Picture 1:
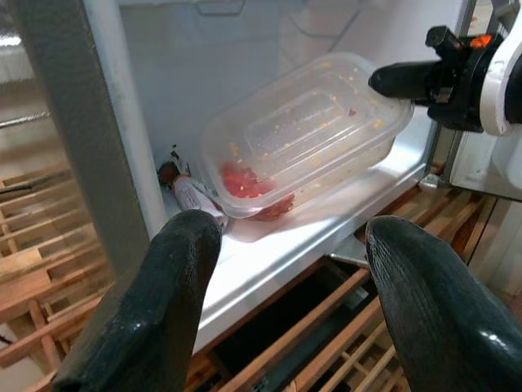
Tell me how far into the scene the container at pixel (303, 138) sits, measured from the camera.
0.324 m
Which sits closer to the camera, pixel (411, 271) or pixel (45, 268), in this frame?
pixel (411, 271)
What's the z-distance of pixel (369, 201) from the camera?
0.321 m
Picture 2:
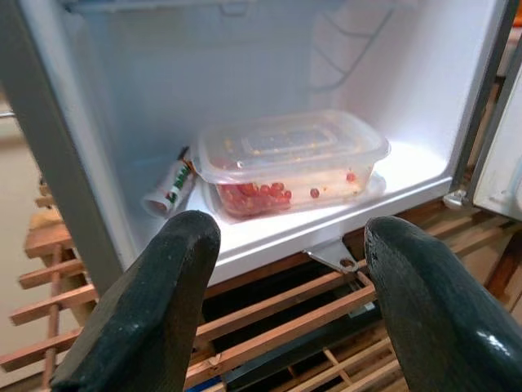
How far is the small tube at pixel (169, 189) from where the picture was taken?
0.343 m
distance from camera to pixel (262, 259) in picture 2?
0.324 m
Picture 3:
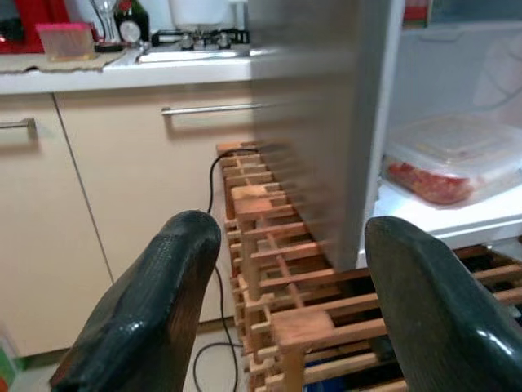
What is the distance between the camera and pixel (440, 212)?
0.393 m
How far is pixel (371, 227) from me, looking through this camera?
0.100 m
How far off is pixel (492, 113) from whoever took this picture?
0.560 m
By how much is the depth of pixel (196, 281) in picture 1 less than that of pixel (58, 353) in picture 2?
0.189 m
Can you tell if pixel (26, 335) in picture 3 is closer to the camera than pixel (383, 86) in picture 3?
nope
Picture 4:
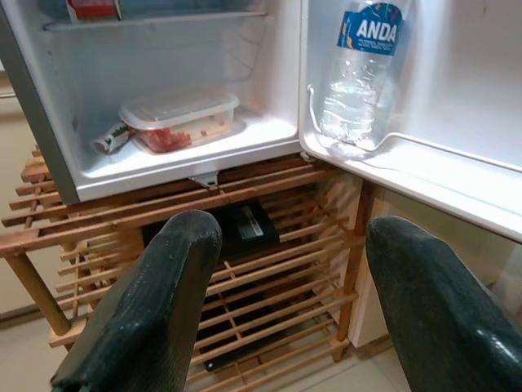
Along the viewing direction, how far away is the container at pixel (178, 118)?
0.535 m
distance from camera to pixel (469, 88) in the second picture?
0.347 m
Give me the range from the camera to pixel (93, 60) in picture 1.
0.099 m
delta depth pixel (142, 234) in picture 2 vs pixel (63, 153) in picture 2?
0.082 m
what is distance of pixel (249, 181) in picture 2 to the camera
0.324 m
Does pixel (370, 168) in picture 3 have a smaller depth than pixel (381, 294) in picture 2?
nope
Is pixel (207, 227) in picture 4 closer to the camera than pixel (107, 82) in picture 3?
yep
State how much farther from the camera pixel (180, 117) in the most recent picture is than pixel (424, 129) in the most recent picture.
0.147 m
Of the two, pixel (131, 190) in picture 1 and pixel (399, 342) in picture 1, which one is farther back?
pixel (131, 190) in picture 1
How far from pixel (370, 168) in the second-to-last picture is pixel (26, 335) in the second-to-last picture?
0.981 m
